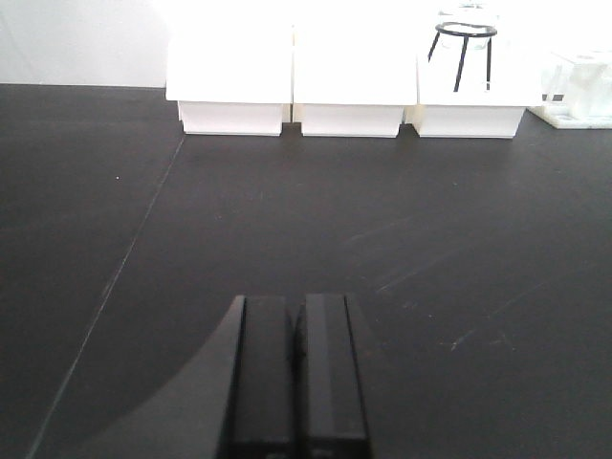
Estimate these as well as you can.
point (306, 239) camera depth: 41.7 centimetres.
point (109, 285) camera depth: 35.8 centimetres.
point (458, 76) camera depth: 61.4 centimetres.
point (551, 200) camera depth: 48.8 centimetres.
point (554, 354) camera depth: 30.9 centimetres.
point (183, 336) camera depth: 31.6 centimetres.
